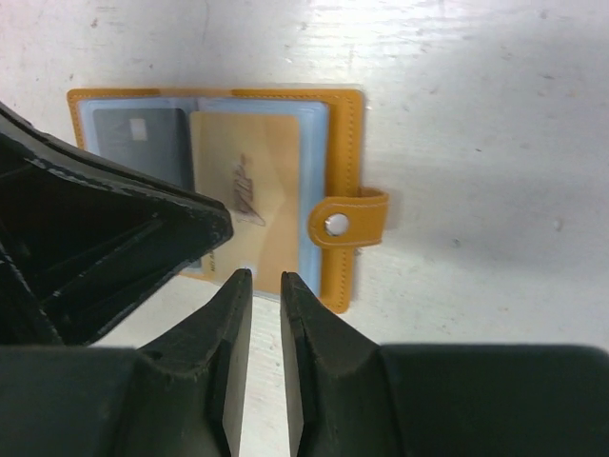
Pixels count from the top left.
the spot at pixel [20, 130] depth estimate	111 millimetres
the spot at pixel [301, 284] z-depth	126 millimetres
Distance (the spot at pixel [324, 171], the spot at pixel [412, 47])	59 millimetres
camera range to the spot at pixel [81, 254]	133 millimetres
